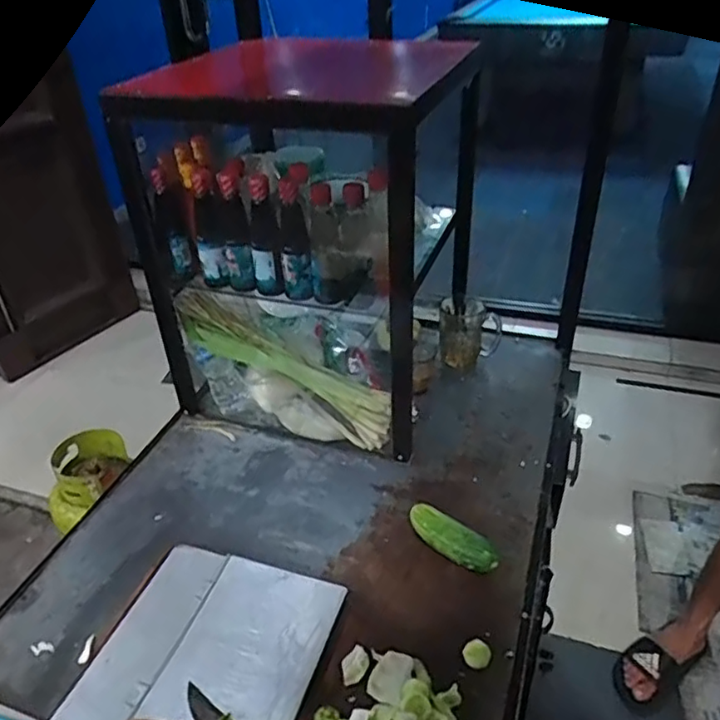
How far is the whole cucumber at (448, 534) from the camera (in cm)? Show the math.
Endpoints: (408, 513), (497, 566)
Physical size ~ 12.9 cm
Size in the image = sqrt((497 - 408)**2 + (566 - 513)**2) = 104 px
Focal length ~ 630 px
Depth = focal length * physical size / size in the image = 630 * 12.9 / 104 = 78.1 cm
